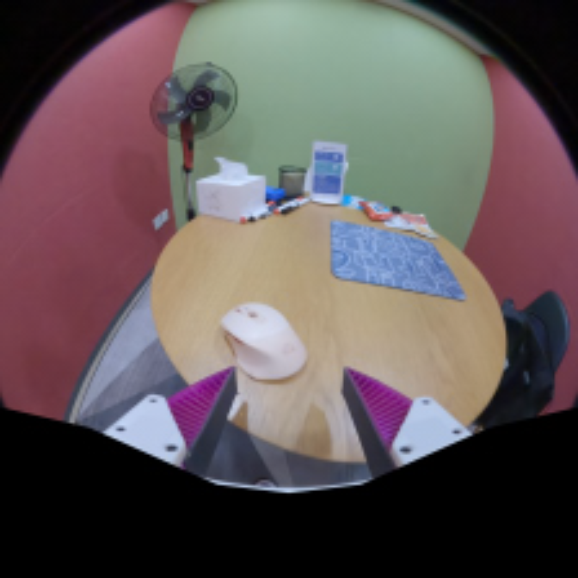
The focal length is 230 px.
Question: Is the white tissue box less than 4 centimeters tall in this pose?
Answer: No.

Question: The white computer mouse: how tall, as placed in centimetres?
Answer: 4.3 centimeters.

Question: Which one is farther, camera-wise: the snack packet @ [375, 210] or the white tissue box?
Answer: The snack packet.

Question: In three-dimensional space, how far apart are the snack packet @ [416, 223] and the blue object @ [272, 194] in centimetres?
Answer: 47.1 centimeters.

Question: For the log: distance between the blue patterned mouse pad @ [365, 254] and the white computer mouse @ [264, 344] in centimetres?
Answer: 31.4 centimeters.

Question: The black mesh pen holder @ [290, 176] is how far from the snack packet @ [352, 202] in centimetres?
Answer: 23.1 centimeters.

